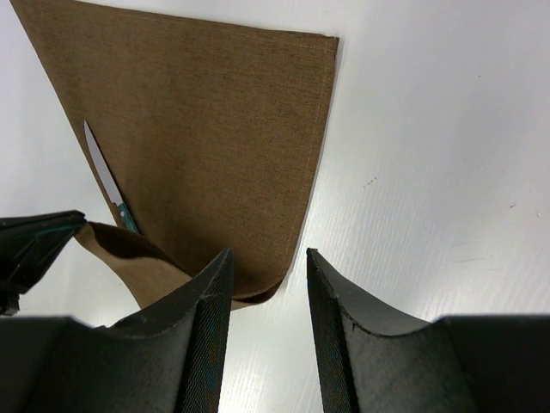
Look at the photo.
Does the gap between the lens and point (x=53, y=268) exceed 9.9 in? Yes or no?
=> Yes
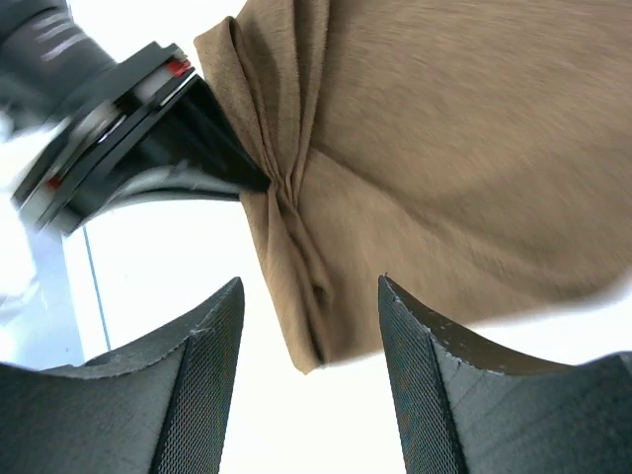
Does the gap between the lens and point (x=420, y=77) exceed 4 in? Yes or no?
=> Yes
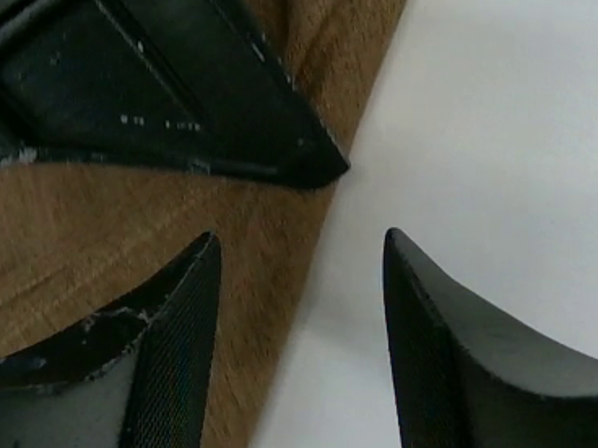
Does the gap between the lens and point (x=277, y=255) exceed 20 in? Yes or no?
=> No
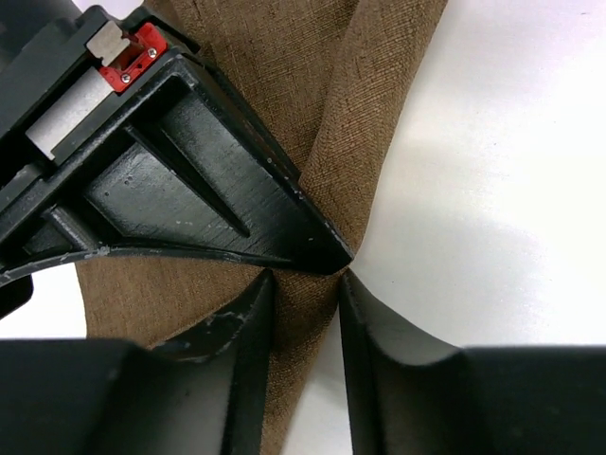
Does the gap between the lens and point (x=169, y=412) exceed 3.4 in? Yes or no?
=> No
